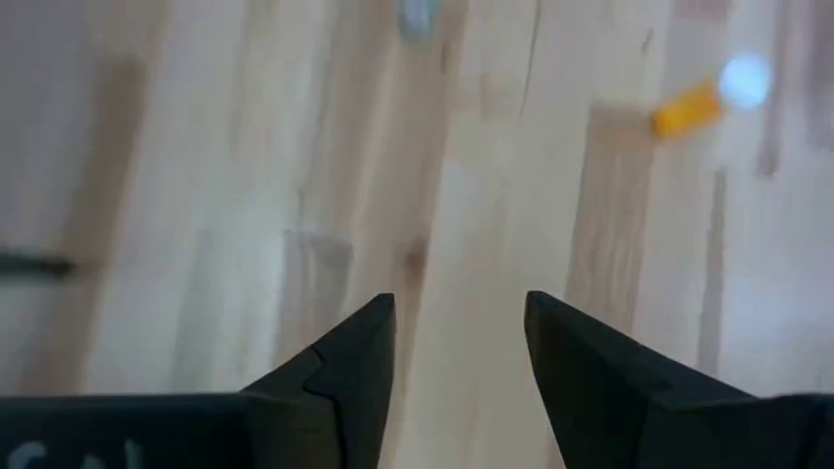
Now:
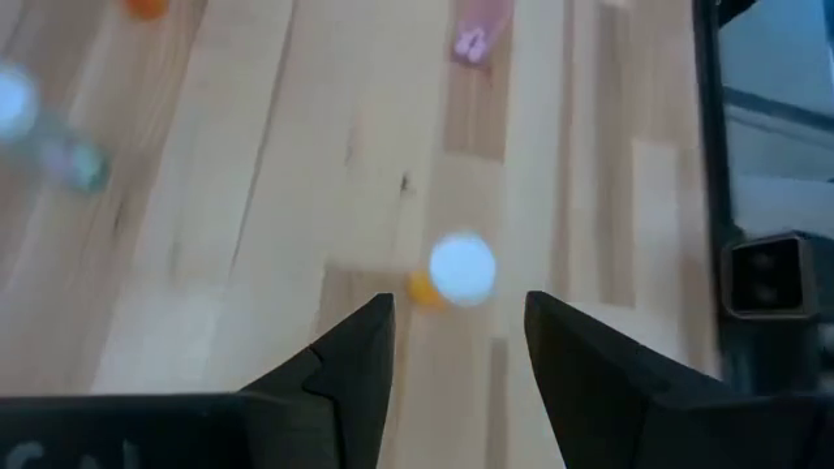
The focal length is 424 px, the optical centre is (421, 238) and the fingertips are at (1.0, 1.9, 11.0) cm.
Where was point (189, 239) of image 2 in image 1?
[492, 66]
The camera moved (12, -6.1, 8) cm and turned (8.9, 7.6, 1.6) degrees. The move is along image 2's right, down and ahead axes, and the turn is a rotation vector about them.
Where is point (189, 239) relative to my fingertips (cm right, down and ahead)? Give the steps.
Same point in image 1: (492, 66)
Lens distortion: small
With the camera's turn undone = (492, 66) rotated by (-8.9, -7.6, -1.6) degrees = (429, 139)
Parallax in x = 429 - 189 = 240 px
Pixels from centre = 429 - 421 = 8 px
Depth = (focal length · move right - pixels from centre · move ahead) / parallax = (424 · 12 - 8 · 8) / 240 = (5088 - 64) / 240 = 5024 / 240 = 20.9 cm
Right of the camera = (x - centre x) · depth / focal length = (189 - 421) · 20.9 / 424 = -11.4 cm
Down from the camera = (y - centre y) · depth / focal length = (239 - 238) · 20.9 / 424 = 0.0 cm
From the fingertips = (right, down, depth) - fingertips = (-11.4, 0.0, 20.9) - (1.0, 1.9, 11.0) = (-12.4, -1.9, 9.9) cm
Between the fingers? no
